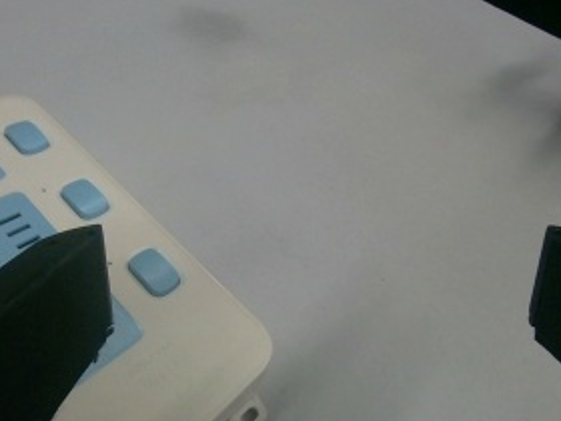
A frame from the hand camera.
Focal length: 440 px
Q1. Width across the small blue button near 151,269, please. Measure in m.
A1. The small blue button near 151,269 is roughly 0.011 m across.

